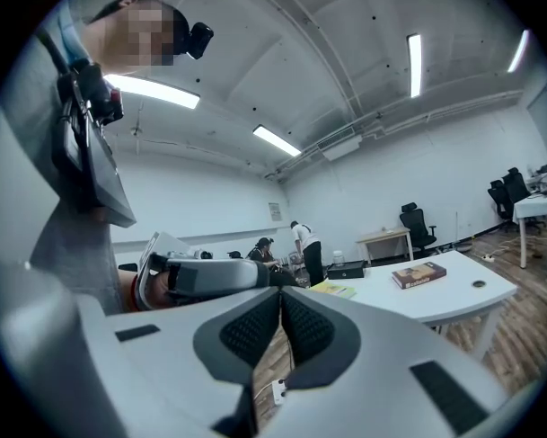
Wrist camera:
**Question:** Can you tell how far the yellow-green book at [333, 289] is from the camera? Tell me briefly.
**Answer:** Somewhere near 2.1 feet.

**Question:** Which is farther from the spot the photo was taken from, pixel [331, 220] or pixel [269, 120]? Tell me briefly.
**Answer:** Pixel [331, 220] is more distant.

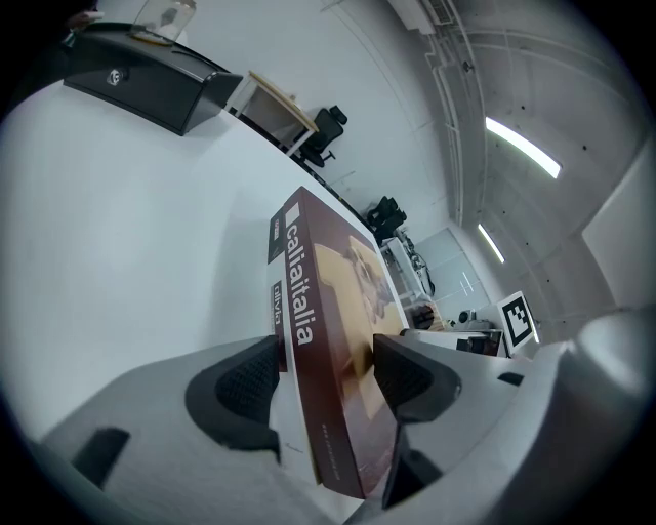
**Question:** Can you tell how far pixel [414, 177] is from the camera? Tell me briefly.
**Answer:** Somewhere near 10.5 feet.

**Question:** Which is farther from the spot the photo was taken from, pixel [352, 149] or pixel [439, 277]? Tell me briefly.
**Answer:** Pixel [439, 277] is more distant.

